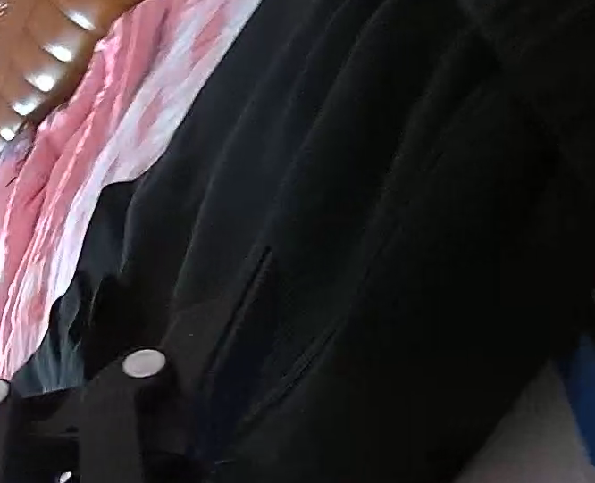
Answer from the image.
- Can you tell how far the spot at pixel (174, 23) is from the camera? Use m. Number only.
= 1.27
- how far is it the spot at pixel (65, 398) to the spot at pixel (107, 109)
Use m. Number only.
= 1.29
- Tell me how far into the scene the spot at pixel (130, 399) sits, measured from the camera. Use m. Number only.
= 0.08
- Is it the spot at pixel (107, 109) or the spot at pixel (32, 408) that's farther from the camera?
= spot at pixel (107, 109)
- what is the distance from camera to the spot at pixel (125, 47) minus the distance to the spot at pixel (65, 398)
Use m. Number only.
= 1.28
